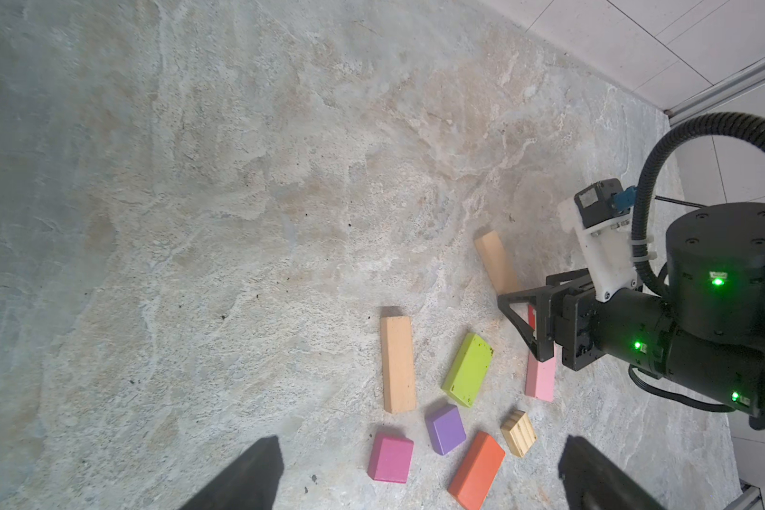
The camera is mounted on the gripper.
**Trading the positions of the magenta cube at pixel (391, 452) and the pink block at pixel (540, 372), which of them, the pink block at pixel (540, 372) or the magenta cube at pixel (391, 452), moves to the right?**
The magenta cube

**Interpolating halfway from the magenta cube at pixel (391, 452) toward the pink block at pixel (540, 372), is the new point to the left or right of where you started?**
Right

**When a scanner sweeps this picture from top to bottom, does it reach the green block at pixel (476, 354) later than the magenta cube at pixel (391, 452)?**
No

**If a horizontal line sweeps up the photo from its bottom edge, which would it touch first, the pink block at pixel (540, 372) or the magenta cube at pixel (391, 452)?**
The magenta cube

